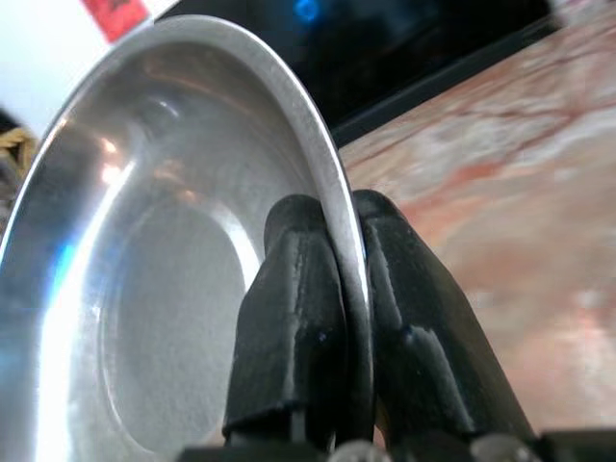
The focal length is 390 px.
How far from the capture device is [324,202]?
2.89 inches

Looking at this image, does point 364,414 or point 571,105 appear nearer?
point 364,414

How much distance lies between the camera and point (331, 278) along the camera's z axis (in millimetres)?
63

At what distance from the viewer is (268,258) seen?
0.070 metres

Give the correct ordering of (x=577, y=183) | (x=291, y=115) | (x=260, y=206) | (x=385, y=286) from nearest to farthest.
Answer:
(x=385, y=286), (x=291, y=115), (x=260, y=206), (x=577, y=183)

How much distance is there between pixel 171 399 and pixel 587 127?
15.24 inches

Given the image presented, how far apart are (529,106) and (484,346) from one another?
1.502 ft

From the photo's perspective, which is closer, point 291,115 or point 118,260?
point 291,115

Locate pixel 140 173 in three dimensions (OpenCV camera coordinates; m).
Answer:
(-0.072, -0.024, 0.168)

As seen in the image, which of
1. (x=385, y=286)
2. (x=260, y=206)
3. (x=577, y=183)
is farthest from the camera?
(x=577, y=183)

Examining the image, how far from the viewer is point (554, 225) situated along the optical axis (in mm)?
266

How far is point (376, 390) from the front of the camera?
6.4cm

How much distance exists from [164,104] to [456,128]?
0.443 meters

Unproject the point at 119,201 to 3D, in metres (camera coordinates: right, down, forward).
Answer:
(-0.083, -0.012, 0.174)

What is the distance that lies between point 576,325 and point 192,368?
194 millimetres

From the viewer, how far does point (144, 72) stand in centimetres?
13.7

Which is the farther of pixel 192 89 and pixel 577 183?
pixel 577 183

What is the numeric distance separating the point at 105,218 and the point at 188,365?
8.7cm

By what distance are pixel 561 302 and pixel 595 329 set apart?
0.025m

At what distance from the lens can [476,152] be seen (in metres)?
0.417

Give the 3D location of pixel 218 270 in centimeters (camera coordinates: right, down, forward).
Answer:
(-2.9, 1.4, 13.1)

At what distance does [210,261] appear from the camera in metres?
0.135

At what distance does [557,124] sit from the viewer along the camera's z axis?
0.367m
